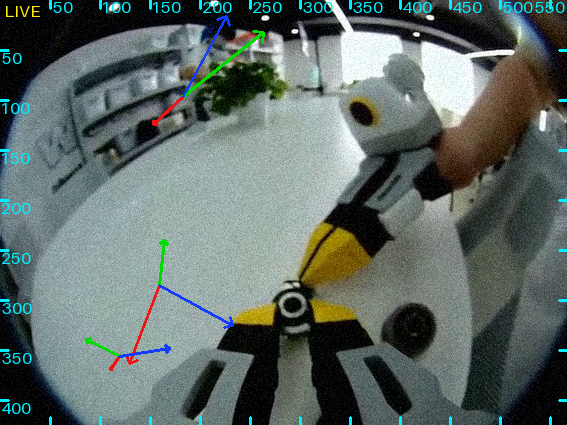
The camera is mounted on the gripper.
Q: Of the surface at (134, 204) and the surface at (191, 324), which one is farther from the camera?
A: the surface at (134, 204)
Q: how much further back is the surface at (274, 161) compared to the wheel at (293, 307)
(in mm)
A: about 237 mm
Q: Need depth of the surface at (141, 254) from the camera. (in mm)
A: about 197 mm
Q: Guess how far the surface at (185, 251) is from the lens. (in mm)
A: about 196 mm
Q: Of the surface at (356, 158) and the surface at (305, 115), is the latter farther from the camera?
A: yes
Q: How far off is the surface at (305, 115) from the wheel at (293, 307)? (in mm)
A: about 778 mm
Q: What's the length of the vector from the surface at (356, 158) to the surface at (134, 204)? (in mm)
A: about 475 mm
